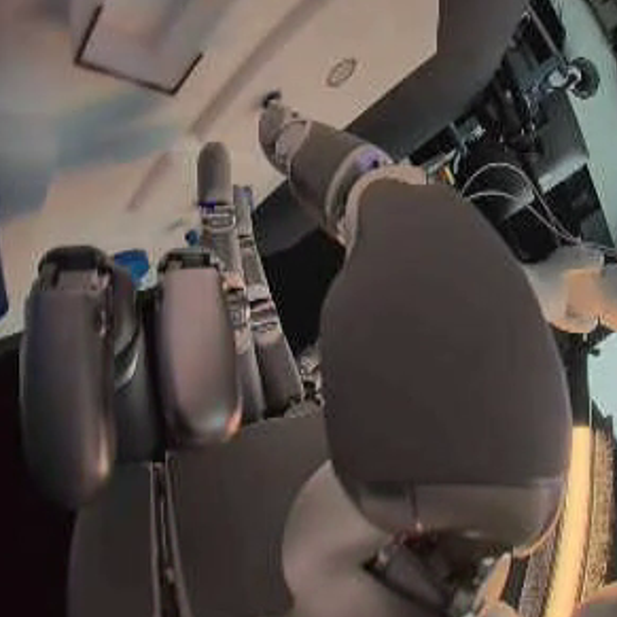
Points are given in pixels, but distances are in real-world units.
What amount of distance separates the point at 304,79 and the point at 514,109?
0.556 meters

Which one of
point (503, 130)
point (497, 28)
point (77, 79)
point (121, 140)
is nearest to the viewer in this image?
point (77, 79)

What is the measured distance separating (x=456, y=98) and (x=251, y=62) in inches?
17.11

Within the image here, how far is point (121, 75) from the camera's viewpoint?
6.3cm

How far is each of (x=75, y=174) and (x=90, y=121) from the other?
31 mm

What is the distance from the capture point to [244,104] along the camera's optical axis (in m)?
0.135

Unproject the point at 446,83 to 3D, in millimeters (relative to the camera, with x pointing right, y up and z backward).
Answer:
(184, 230, -297)

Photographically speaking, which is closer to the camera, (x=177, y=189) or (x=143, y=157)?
(x=143, y=157)

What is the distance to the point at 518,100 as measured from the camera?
423 mm

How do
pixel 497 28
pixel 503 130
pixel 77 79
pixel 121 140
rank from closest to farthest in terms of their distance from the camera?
pixel 77 79
pixel 121 140
pixel 497 28
pixel 503 130

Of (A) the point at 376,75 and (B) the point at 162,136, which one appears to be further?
(A) the point at 376,75

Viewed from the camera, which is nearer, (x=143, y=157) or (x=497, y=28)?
(x=143, y=157)

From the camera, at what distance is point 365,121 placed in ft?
0.892

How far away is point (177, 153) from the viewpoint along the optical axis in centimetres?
14.2

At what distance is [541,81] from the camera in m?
0.943

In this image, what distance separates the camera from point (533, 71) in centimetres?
93.9

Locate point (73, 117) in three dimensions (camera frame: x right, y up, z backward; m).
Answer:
(-0.094, 0.056, -0.078)

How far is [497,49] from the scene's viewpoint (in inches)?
10.84

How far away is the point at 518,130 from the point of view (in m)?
0.440

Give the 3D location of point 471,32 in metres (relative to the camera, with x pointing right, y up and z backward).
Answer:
(0.168, 0.214, -0.200)

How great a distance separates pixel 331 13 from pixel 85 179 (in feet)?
0.466

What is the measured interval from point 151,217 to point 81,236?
5.3 centimetres

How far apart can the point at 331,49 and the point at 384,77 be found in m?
0.092
